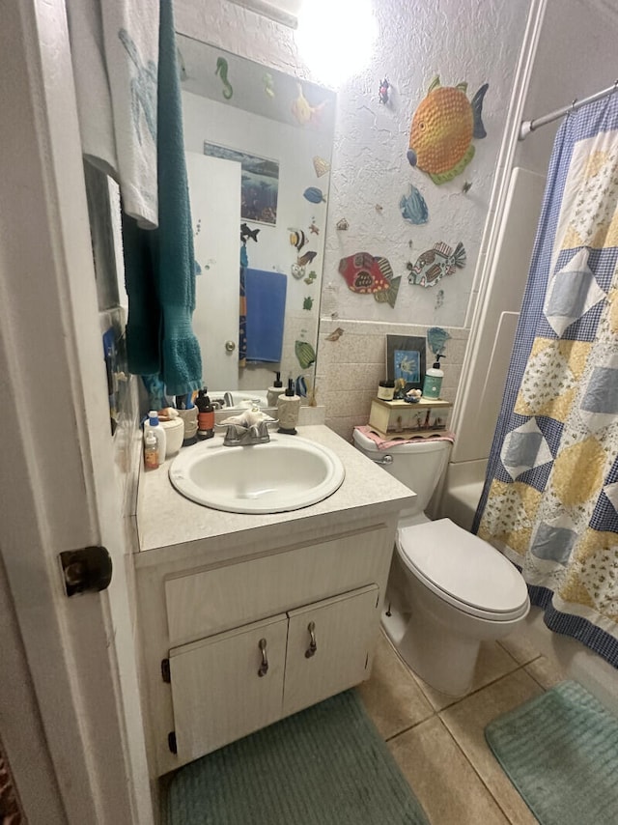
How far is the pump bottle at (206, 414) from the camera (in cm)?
108.2
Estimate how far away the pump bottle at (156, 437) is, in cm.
90.4
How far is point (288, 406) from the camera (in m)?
1.202
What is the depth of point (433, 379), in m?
1.430
